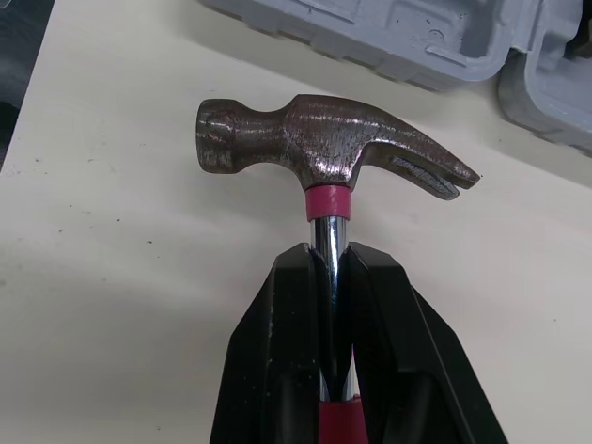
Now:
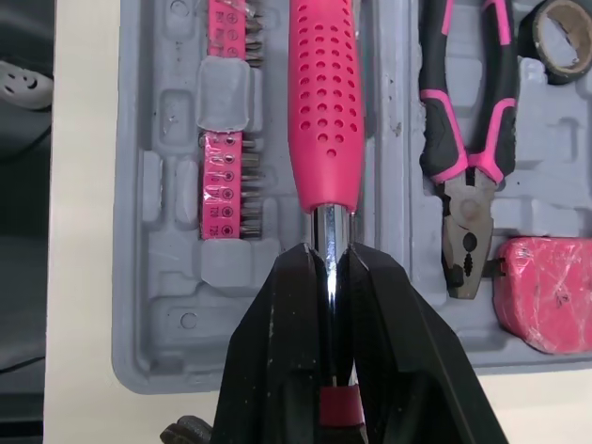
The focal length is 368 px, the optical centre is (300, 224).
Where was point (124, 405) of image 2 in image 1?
[155, 9]
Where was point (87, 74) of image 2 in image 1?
out of view
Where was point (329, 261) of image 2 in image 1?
moved
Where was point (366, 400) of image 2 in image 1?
on the gripper
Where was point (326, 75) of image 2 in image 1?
out of view
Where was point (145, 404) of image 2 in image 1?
[181, 17]
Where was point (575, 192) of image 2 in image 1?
out of view
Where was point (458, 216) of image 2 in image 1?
out of view
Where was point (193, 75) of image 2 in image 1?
out of view
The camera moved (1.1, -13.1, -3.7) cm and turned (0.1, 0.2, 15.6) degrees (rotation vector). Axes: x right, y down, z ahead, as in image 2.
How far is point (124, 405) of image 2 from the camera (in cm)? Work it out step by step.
Match in image 1: (155, 9)
Lens distortion: small
With the camera's turn undone = (155, 9) rotated by (-0.1, -0.2, -15.6) degrees = (101, 57)
Parallax in y = 57 - 405 = -348 px
Pixels from centre = 57 - 224 = -167 px
Depth = (focal length × move down - pixels from centre × move ahead) / parallax = (368 × (-13.1) - (-167) × (-3.7)) / (-348) = (-4820.8 - 617.9) / (-348) = -5438.7 / (-348) = 15.6 cm
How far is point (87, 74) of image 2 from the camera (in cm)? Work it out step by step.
Match in image 1: out of view, so can't triangulate
Estimated depth ≈ 16.0 cm
